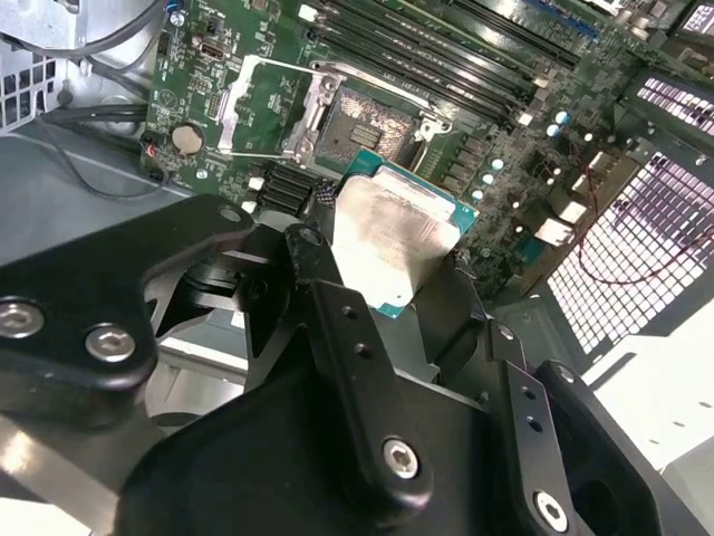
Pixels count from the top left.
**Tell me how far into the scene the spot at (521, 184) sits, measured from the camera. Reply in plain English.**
The range from the camera to the spot at (521, 184) is 32.5 cm.

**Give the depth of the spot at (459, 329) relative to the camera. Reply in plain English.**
The spot at (459, 329) sits 12.6 cm from the camera.

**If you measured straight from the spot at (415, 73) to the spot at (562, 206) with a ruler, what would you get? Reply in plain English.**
The actual distance between the spot at (415, 73) and the spot at (562, 206) is close to 13.7 cm.

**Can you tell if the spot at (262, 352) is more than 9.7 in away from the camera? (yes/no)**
No.

